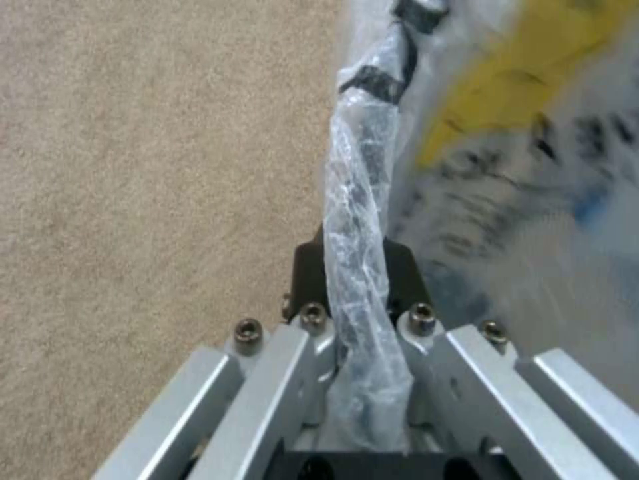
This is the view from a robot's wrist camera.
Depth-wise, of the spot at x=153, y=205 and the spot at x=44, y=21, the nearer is the spot at x=153, y=205.
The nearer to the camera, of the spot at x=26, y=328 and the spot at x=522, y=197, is the spot at x=522, y=197.
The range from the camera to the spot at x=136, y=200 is 35 cm.
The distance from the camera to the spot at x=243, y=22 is 44 cm.
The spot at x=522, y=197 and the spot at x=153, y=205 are 34 cm apart.
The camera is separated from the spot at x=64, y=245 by 33 cm.
